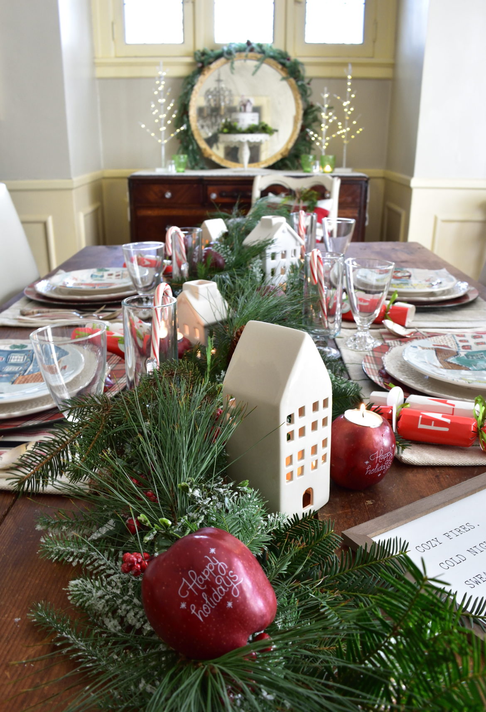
Looking at the drinking glass at pixel (332, 301), how wide is it, in cm?
6.0

Planning a pinch grasp: is the small white ceramic house at pixel (281, 416) narrower than the 20 cm finger gap?
Yep.

real length of the small white ceramic house at pixel (281, 416), in cm?
21.2

Depth estimate for the small white ceramic house at pixel (281, 416), please. Measure in cm.
94.9

